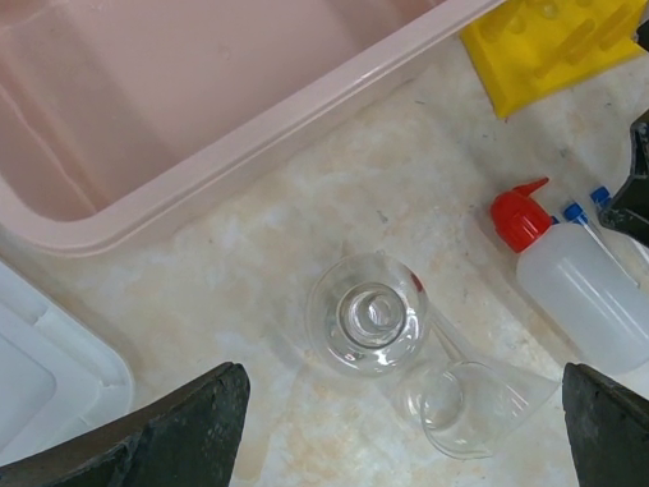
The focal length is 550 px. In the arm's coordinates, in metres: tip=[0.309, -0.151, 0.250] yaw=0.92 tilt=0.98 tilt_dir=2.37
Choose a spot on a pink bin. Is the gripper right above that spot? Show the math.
Pink bin: at (109, 109)
Where the gripper would land: (347, 370)
Gap right in the picture ≈ -0.155 m
Gap up in the picture ≈ 0.169 m
Picture right, in the arm's axes = (cos(yaw), sin(yaw)) = (cos(0.92), sin(0.92)) = (0.606, 0.796)
Picture up, in the arm's axes = (-sin(yaw), cos(yaw)) = (-0.796, 0.606)
Move = gap right * picture right + gap up * picture up = -0.155 * (0.606, 0.796) + 0.169 * (-0.796, 0.606) = (-0.228, -0.021) m
Target = tip + move = (0.309, -0.151) + (-0.228, -0.021) = (0.081, -0.172) m
Distance to move = sqrt((-0.228)^2 + (-0.021)^2) = 0.229 m
Lined up (within 0.02 m)? 0.229 >= 0.02, so no
